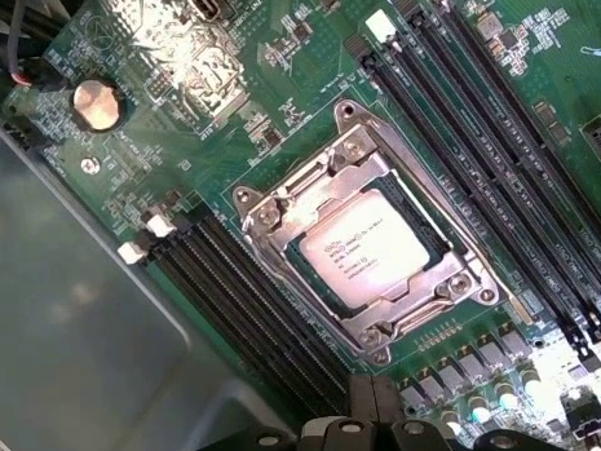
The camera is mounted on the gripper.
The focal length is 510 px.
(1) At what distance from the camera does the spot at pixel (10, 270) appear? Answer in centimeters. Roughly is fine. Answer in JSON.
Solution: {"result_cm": 19}
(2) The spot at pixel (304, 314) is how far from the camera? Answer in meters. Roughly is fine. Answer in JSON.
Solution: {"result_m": 0.23}
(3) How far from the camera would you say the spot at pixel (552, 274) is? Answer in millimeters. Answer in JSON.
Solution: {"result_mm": 194}
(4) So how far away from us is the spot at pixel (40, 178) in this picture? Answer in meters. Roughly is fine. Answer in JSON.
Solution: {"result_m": 0.23}
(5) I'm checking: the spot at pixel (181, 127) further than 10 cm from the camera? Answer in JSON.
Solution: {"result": true}
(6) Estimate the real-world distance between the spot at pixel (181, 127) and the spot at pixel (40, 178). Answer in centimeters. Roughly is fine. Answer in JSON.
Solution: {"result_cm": 7}
